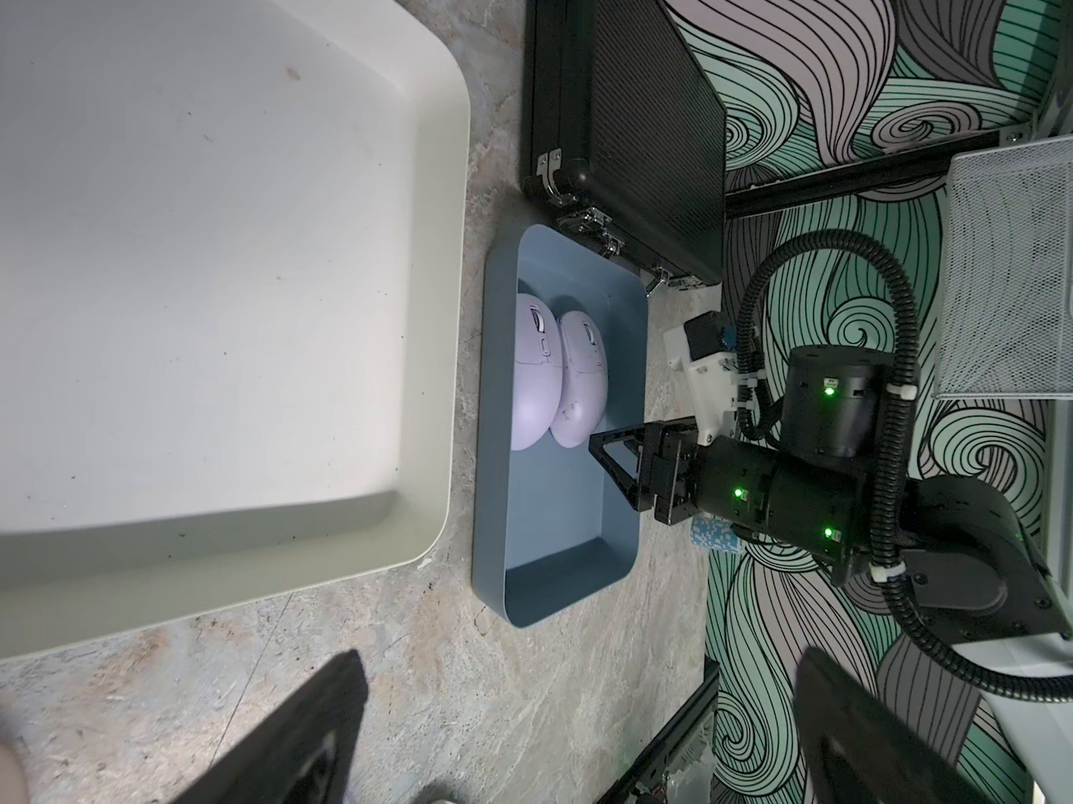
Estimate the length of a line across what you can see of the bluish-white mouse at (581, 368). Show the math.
Physical size ≈ 10.6 cm
Edges: (576, 445), (586, 314)
Size in the image = √((586 − 576)² + (445 − 314)²) = 131 px
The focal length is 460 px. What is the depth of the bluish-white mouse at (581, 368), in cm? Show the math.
Depth = focal length × physical size ÷ size in the image = 460 × 10.6 ÷ 131 = 37.2 cm
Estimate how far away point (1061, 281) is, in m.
0.519
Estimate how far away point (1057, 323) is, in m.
0.521
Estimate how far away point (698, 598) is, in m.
0.687
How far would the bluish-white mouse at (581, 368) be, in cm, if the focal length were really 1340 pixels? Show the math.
Depth = focal length × physical size ÷ size in the image = 1340 × 10.6 ÷ 131 = 108.4 cm
